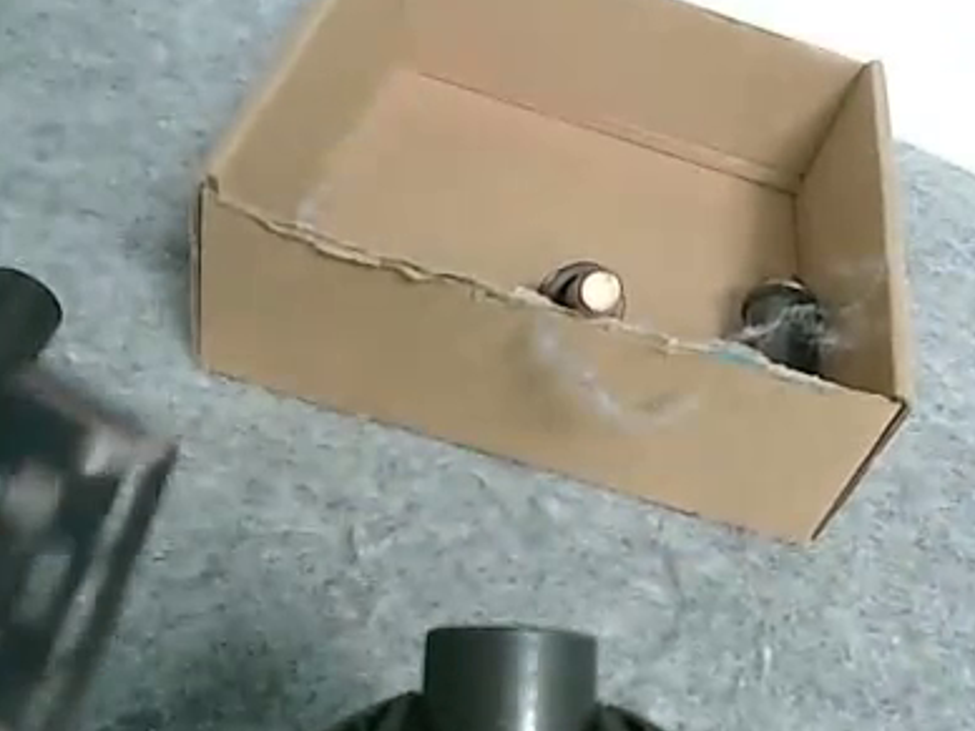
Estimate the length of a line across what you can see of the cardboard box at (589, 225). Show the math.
Actual size ≈ 14.9 cm
Endpoints: (236, 116), (906, 324)
Apparent size = √((906 - 236)² + (324 - 116)²) = 702 px
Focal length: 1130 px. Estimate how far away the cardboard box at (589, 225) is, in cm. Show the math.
Depth = focal length × actual size / apparent size = 1130 × 14.9 / 702 = 24.0 cm
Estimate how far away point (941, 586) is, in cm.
27.5
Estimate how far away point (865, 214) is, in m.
0.292
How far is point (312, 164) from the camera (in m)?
0.297
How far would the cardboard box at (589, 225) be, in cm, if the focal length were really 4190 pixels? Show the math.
Depth = focal length × actual size / apparent size = 4190 × 14.9 / 702 = 88.9 cm
